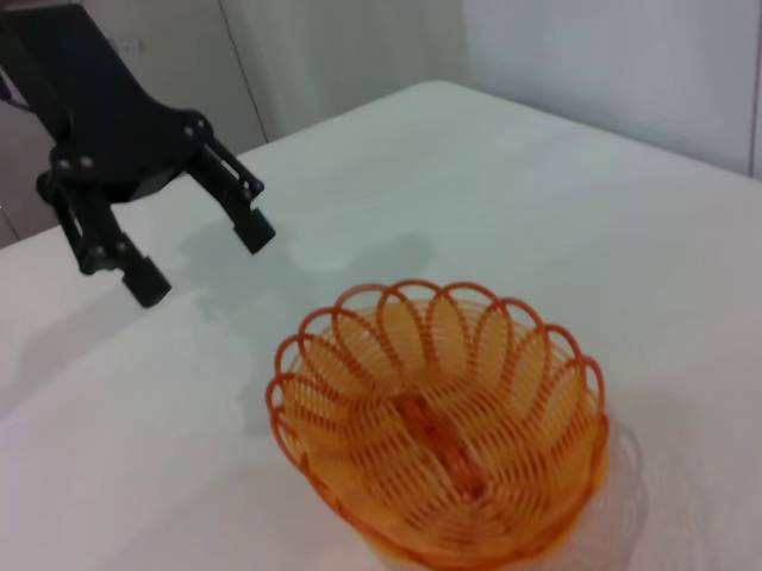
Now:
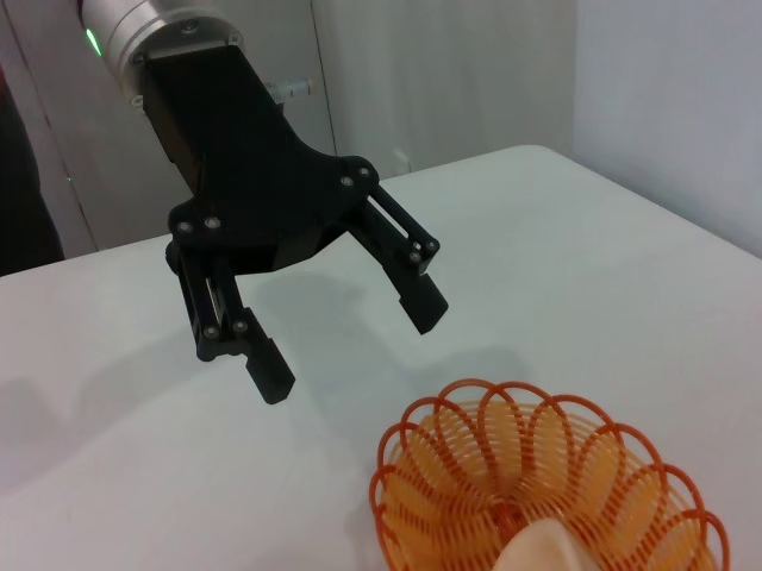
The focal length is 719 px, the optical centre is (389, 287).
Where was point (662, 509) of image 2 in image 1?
[548, 366]
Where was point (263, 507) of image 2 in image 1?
[183, 446]
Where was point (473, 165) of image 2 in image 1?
[378, 109]
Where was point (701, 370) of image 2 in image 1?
[600, 254]
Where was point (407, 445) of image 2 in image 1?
[307, 354]
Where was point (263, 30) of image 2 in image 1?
[170, 22]
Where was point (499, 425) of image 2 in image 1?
[398, 325]
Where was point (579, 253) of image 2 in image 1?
[482, 171]
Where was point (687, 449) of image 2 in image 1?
[587, 324]
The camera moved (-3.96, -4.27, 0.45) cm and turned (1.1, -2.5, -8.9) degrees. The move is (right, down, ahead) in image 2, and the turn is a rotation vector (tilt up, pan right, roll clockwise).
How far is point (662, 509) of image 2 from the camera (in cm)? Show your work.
In image 1: (548, 366)
Lens distortion: small
With the camera's turn undone = (548, 366) rotated by (-1.1, 2.5, 8.9) degrees = (566, 407)
Shift in y = 407 - 509 = -102 px
Pixels from centre = 407 - 287 = 120 px
Depth = (focal length * move down - pixels from centre * move ahead) / shift = (719 * (-4.27) - 120 * 0.45) / (-102) = (-3070.13 - 54) / (-102) = -3124.13 / (-102) = 30.6 cm
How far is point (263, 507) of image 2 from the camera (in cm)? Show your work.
In image 1: (183, 446)
Lens distortion: small
With the camera's turn undone = (183, 446) rotated by (-1.1, 2.5, 8.9) degrees = (193, 427)
Shift in y = 427 - 507 = -80 px
Pixels from centre = 427 - 287 = 140 px
Depth = (focal length * move down - pixels from centre * move ahead) / shift = (719 * (-4.27) - 140 * 0.45) / (-80) = (-3070.13 - 63) / (-80) = -3133.13 / (-80) = 39.2 cm
